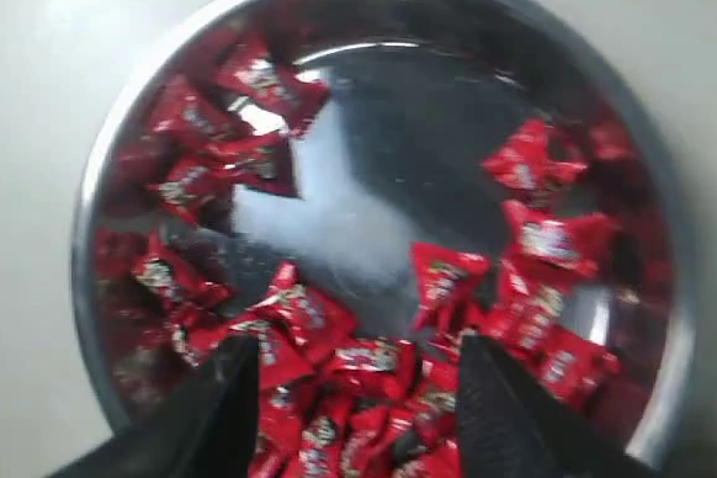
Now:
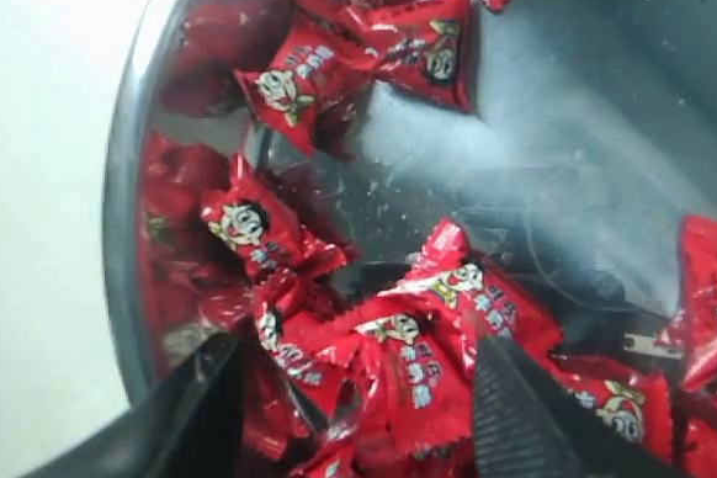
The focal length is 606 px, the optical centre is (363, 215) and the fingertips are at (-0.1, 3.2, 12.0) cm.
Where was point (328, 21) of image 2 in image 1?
[199, 152]
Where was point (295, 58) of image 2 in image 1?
[181, 174]
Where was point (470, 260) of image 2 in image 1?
[298, 282]
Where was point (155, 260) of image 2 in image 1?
[107, 312]
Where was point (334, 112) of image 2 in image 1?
[210, 204]
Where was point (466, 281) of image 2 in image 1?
[295, 293]
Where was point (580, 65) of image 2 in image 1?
[347, 165]
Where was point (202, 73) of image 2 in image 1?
[127, 188]
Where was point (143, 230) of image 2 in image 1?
[98, 294]
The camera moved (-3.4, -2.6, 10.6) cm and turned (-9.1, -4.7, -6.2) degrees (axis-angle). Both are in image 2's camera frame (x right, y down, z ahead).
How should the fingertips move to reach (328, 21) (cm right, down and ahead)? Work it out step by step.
Same point in image 1: (199, 152)
Lens distortion: small
Corrected for the turn = (199, 152) rotated by (9.1, 4.7, 6.2) degrees = (260, 39)
Disparity in x = 260 - 328 = -68 px
Pixels from centre = 260 - 363 = -103 px
Depth = (focal length * move right - pixels from centre * move ahead) / disparity = (606 * (-3.4) - (-103) * 10.6) / (-68) = (-2060.4 - (-1091.8)) / (-68) = -968.6 / (-68) = 14.2 cm
Right of the camera = (x - centre x) * depth / focal length = (328 - 363) * 14.2 / 606 = -0.8 cm
Down from the camera = (y - centre y) * depth / focal length = (21 - 215) * 14.2 / 606 = -4.5 cm
From the fingertips = (right, down, depth) - fingertips = (-0.8, -4.5, 14.2) - (-0.1, 3.2, 12.0) = (-0.7, -7.7, 2.2) cm
Between the fingers? no
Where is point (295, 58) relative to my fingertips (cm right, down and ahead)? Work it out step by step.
Same point in image 1: (181, 174)
Lens distortion: small
Corrected for the turn = (181, 174) rotated by (9.1, 4.7, 6.2) degrees = (241, 60)
Disparity in x = 241 - 295 = -54 px
Pixels from centre = 241 - 363 = -122 px
Depth = (focal length * move right - pixels from centre * move ahead) / disparity = (606 * (-3.4) - (-122) * 10.6) / (-54) = (-2060.4 - (-1293.2)) / (-54) = -767.2 / (-54) = 14.2 cm
Right of the camera = (x - centre x) * depth / focal length = (295 - 363) * 14.2 / 606 = -1.6 cm
Down from the camera = (y - centre y) * depth / focal length = (58 - 215) * 14.2 / 606 = -3.7 cm
From the fingertips = (right, down, depth) - fingertips = (-1.6, -3.7, 14.2) - (-0.1, 3.2, 12.0) = (-1.5, -6.9, 2.2) cm
Between the fingers? no
